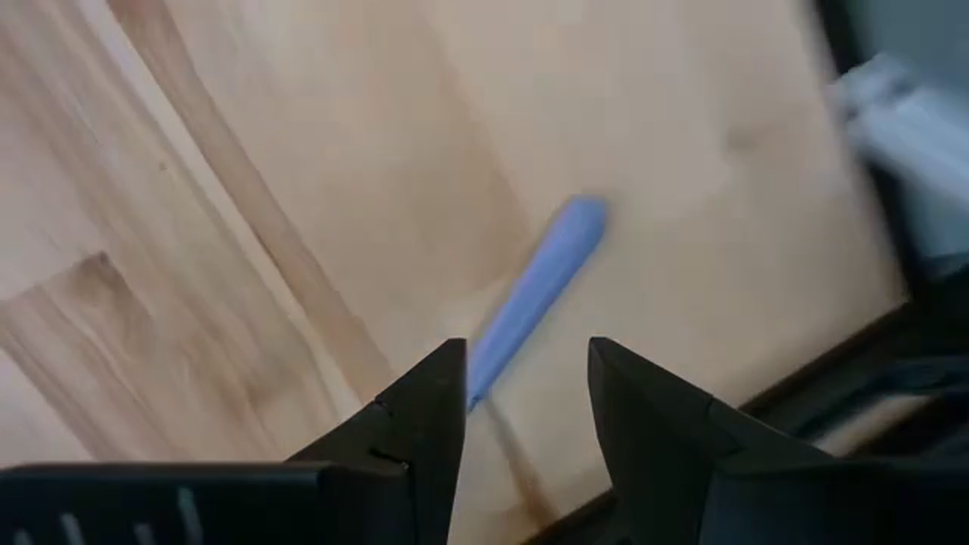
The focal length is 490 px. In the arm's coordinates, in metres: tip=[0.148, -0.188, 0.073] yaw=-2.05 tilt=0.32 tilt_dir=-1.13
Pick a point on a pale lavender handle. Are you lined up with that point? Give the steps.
Pale lavender handle: at (541, 285)
Where the gripper would land: (470, 303)
Offset right in the image ≈ 0.029 m
Offset up in the image ≈ 0.006 m
Image right, in the arm's axes = (cos(yaw), sin(yaw)) = (cos(-2.05), sin(-2.05)) = (-0.461, -0.887)
Image up, in the arm's axes = (-sin(yaw), cos(yaw)) = (0.887, -0.461)
Move = offset right × image right + offset up × image up = 0.029 × (-0.461, -0.887) + 0.006 × (0.887, -0.461) = (-0.008, -0.028) m
New position = tip + move = (0.148, -0.188) + (-0.008, -0.028) = (0.140, -0.216) m
Length of the move = √((-0.008)² + (-0.028)²) = 0.029 m
Lined up (within 0.02 m)? 0.029 ≥ 0.02, so no
